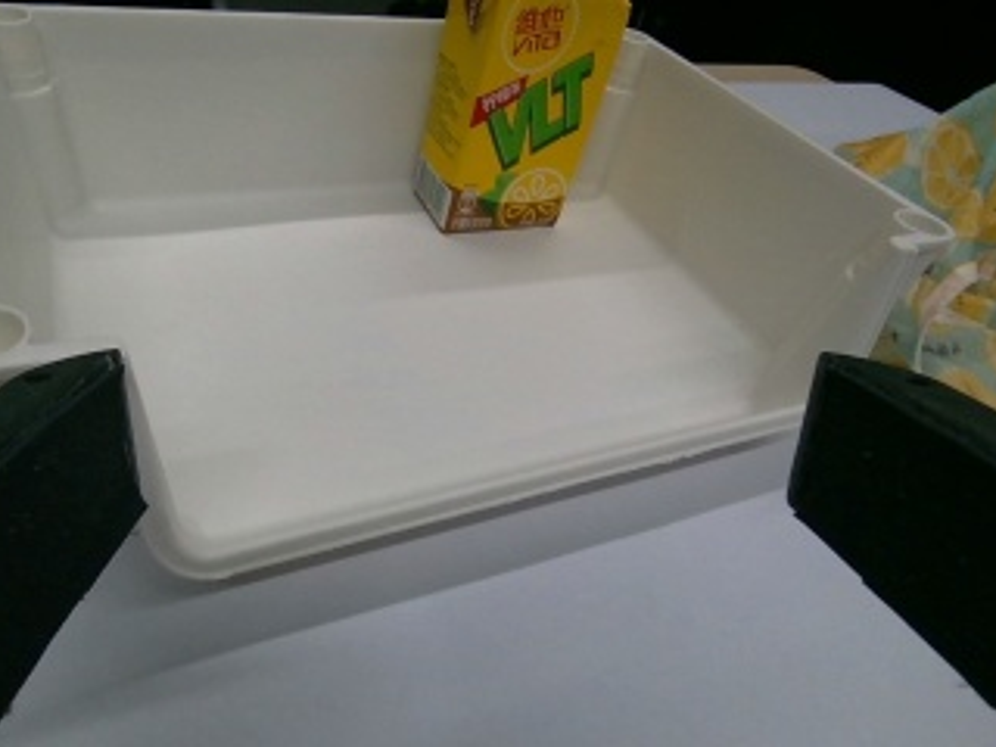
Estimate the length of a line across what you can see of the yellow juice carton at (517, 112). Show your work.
Real size ≈ 7.3 cm
Opposite edges: (430, 95), (589, 127)
Size in pixels = √((589 - 430)² + (127 - 95)²) = 162 px
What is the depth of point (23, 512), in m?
0.067
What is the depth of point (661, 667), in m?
0.188
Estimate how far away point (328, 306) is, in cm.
27.4
